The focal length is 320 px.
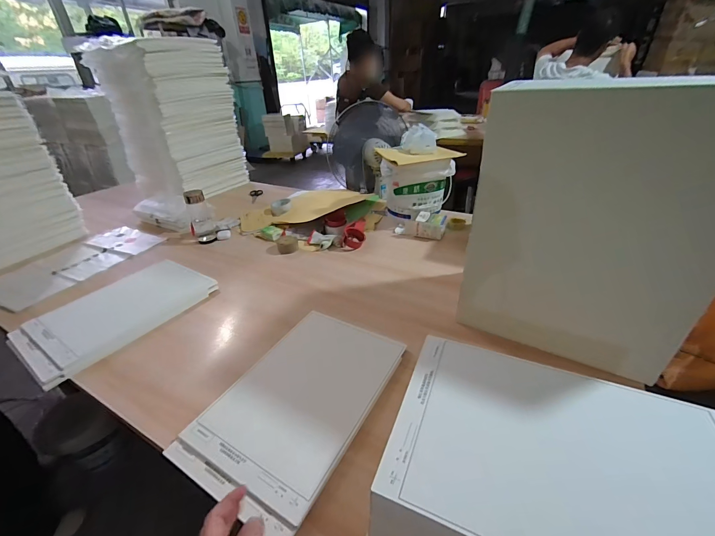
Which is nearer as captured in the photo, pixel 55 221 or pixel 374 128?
pixel 55 221

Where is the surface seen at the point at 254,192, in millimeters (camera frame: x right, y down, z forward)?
(-530, -390, 1637)

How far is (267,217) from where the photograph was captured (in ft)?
4.337

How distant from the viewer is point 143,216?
4.288 feet

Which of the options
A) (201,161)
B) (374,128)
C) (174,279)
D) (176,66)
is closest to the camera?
(174,279)

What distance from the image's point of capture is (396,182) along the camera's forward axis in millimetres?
1164

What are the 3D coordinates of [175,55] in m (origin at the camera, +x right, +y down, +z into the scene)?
(-0.773, -0.904, 1.354)

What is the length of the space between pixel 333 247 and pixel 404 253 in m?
0.251

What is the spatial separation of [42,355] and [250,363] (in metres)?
0.455

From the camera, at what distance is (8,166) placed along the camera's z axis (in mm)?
1061

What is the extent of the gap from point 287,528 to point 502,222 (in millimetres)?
584

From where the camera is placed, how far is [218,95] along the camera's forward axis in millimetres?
1552

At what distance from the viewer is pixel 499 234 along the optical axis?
1.920ft

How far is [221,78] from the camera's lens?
1535 mm

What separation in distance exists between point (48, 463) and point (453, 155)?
5.994 ft

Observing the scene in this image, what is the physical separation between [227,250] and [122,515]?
107.7 centimetres

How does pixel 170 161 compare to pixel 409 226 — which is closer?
pixel 409 226

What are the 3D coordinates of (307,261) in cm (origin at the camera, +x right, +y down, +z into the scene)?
(-16.6, -2.1, 105.0)

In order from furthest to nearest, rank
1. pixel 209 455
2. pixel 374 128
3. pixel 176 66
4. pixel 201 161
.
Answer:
pixel 374 128 → pixel 201 161 → pixel 176 66 → pixel 209 455

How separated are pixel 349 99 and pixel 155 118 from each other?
1476 millimetres

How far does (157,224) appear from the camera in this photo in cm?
133.5

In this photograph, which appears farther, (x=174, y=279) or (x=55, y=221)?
(x=55, y=221)

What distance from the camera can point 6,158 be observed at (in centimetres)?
105.2
